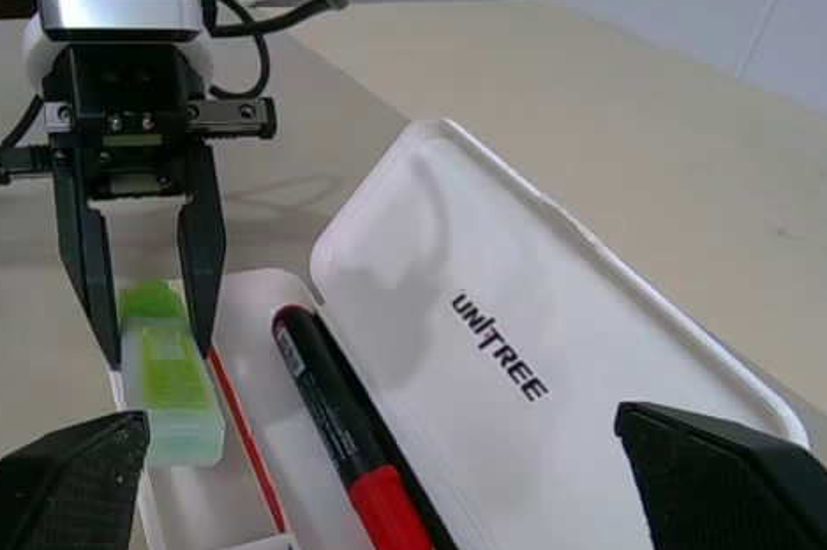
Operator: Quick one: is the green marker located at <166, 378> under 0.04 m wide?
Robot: yes
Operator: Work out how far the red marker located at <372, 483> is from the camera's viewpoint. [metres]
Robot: about 0.224 m
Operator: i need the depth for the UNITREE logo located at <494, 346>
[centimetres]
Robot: about 22.5 cm
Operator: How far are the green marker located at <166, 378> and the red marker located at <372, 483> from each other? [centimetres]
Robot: about 7.3 cm
